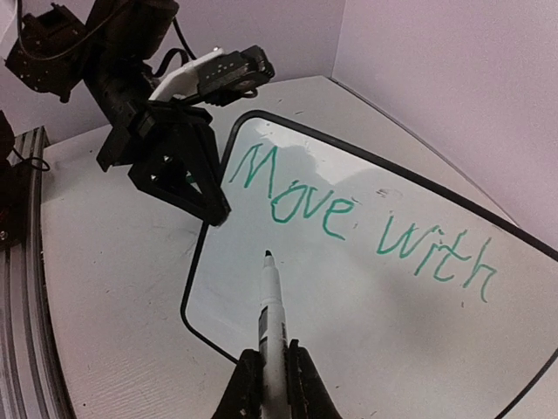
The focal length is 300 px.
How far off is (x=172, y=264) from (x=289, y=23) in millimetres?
622

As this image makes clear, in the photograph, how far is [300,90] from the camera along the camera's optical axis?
68.7 cm

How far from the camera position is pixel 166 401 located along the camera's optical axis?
0.24 metres

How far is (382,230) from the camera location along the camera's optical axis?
0.583 ft

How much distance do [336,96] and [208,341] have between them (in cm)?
61.7

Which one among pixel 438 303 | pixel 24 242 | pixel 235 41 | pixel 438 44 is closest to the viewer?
pixel 438 303

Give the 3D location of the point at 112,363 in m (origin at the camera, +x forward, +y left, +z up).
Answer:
(0.253, 0.164, -0.158)

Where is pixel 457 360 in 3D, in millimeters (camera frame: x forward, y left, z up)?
(164, -129, -104)

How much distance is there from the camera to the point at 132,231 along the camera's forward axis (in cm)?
37.0

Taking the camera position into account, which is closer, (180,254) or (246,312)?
(246,312)

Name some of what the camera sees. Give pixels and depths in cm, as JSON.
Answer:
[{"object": "marker", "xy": [271, 319], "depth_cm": 9.7}]

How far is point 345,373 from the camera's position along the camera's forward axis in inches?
7.98

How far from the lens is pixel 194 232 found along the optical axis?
1.242 feet

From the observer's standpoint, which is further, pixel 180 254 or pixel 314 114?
pixel 314 114

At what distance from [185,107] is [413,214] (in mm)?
188

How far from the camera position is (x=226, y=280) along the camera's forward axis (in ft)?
0.77

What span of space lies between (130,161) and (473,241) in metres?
0.24

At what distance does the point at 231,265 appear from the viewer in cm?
23.1
